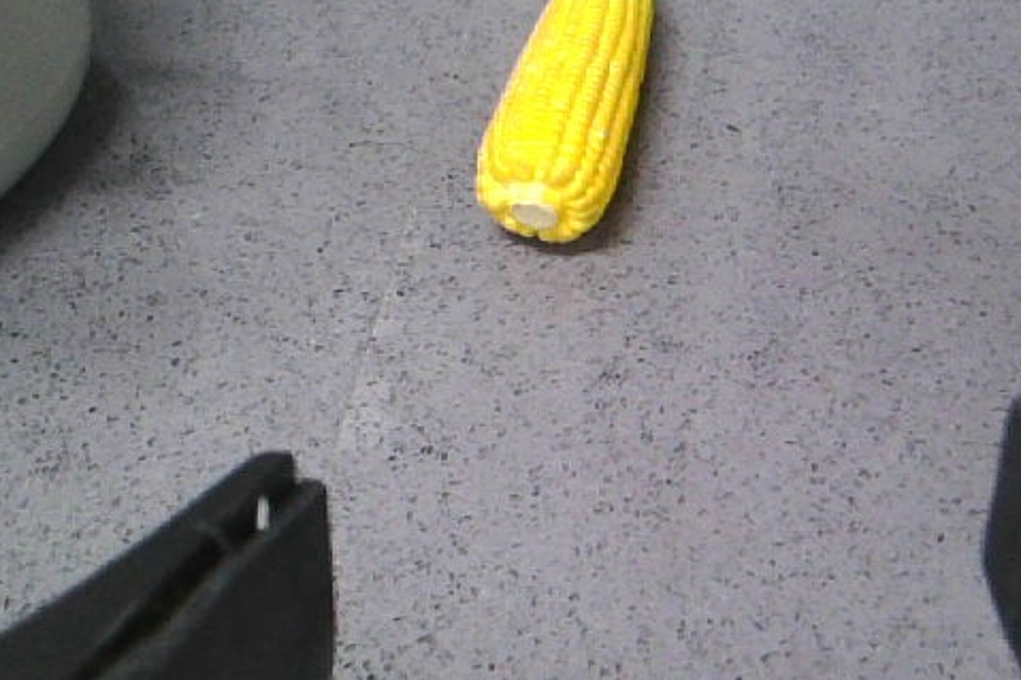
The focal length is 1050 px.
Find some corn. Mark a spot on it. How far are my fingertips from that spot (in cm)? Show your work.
Where the fingertips would meet: at (659, 519), depth ≈ 11.7 cm
Corn: at (557, 137), depth ≈ 36.5 cm
Forward = object depth - fingertip depth = 36.5 - 11.7 = 24.8 cm
Right of the fingertips ≈ -2.9 cm
Down from the fingertips ≈ -6.5 cm
Total distance = √(forward² + right² + down²) = √(24.8² + (-2.9)² + (-6.5)²) = 25.8 cm
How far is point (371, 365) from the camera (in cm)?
35.2
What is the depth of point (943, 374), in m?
0.35
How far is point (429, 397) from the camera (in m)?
0.34
